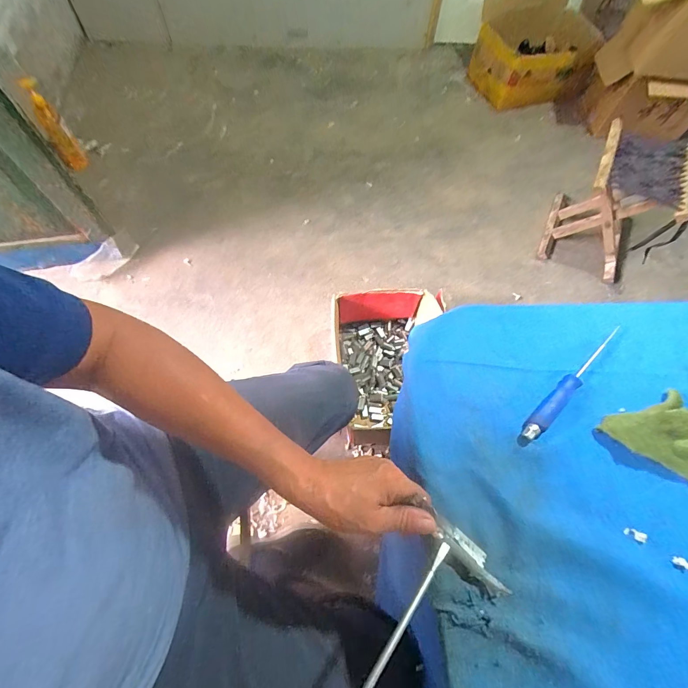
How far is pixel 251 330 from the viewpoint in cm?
111.7

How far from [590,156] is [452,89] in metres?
0.715

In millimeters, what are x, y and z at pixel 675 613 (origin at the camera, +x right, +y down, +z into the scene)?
(294, 238, 295)

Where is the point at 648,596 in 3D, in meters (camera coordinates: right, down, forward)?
(0.273, 0.226, 0.300)

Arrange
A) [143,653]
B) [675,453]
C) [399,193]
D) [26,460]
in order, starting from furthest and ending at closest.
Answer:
1. [399,193]
2. [675,453]
3. [143,653]
4. [26,460]

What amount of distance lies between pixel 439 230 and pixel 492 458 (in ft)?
3.795

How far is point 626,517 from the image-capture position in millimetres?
329

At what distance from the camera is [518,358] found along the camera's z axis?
0.402 meters

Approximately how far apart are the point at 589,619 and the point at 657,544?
10.1cm

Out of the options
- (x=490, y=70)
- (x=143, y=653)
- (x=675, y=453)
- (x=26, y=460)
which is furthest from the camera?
(x=490, y=70)

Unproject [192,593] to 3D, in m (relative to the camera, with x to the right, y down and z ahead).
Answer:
(-0.166, 0.276, 0.376)

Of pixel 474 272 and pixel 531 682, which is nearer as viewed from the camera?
pixel 531 682

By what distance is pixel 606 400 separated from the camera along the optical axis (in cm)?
38.1

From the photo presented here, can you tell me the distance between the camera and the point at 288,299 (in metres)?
1.181

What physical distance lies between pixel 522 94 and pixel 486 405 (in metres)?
1.859

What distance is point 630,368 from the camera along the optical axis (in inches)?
15.65

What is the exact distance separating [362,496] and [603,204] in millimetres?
1402

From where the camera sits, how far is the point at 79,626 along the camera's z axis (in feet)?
0.827

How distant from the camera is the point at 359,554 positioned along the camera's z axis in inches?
32.77

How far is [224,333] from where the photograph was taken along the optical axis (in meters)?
1.116

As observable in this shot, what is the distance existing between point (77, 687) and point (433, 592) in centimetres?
28.4
